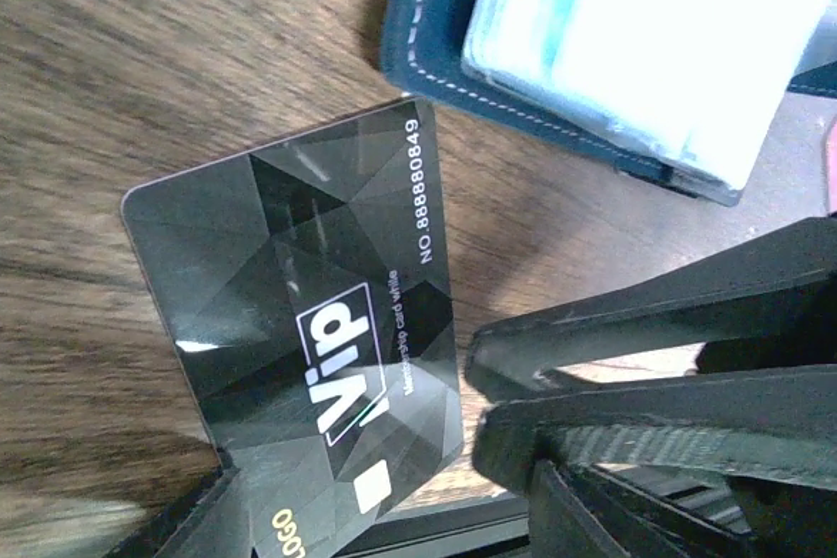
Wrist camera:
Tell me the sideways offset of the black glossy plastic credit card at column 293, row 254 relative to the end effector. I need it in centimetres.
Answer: I need to move sideways to line up with the black glossy plastic credit card, and the move is 1.5cm left.
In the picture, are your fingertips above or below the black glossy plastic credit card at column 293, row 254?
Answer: In the picture, the fingertips are below the black glossy plastic credit card at column 293, row 254.
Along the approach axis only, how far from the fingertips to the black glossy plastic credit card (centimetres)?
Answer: The forward distance from the fingertips along the approach axis to the black glossy plastic credit card is 1.1cm.
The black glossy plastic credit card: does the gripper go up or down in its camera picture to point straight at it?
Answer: The gripper, to aim squarely at the black glossy plastic credit card, must move in the image up.
